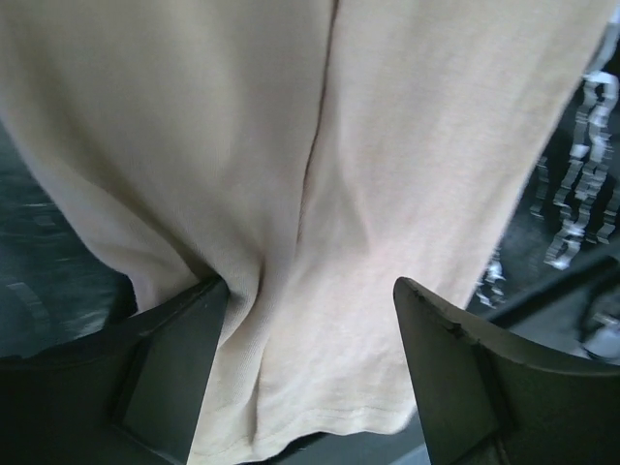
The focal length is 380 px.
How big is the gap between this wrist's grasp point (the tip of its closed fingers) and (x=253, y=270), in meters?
0.022

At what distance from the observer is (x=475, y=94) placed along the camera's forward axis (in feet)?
0.478

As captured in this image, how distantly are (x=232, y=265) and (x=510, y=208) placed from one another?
141 millimetres

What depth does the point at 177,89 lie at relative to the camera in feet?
0.348

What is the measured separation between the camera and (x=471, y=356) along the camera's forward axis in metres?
0.078

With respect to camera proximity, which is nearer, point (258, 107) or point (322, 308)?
point (258, 107)

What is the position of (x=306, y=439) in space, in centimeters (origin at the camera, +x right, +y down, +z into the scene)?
(-0.3, 14.0, 25.9)

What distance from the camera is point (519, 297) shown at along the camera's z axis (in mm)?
255

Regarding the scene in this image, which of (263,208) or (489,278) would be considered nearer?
(263,208)

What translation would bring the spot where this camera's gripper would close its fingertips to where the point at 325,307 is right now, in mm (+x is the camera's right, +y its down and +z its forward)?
(8, 15, 34)

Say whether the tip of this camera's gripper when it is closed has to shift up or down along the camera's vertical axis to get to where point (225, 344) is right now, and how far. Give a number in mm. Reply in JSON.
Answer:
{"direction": "down", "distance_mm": 29}

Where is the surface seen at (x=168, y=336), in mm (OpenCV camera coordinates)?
(-36, 26, 96)

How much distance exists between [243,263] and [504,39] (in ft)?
0.414

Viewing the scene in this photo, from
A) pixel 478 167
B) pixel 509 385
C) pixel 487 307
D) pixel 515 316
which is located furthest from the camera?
pixel 515 316

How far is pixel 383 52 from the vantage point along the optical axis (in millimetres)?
125

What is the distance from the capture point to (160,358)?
9.1 centimetres

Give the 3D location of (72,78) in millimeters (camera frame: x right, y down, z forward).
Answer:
(-62, -40, 96)

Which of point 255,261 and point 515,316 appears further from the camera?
point 515,316

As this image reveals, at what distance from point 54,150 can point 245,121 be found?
54 mm

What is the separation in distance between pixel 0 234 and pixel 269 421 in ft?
0.541

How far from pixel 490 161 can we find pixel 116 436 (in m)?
0.167

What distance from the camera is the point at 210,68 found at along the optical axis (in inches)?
4.21

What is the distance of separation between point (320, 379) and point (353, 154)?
0.435 feet

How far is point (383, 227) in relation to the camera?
0.167 m

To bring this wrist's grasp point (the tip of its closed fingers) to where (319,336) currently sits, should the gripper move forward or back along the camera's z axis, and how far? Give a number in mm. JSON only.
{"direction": "forward", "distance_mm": 43}

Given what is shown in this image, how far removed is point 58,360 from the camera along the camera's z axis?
6.3 centimetres

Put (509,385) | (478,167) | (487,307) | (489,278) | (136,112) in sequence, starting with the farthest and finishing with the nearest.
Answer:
(487,307) > (489,278) > (478,167) > (136,112) > (509,385)
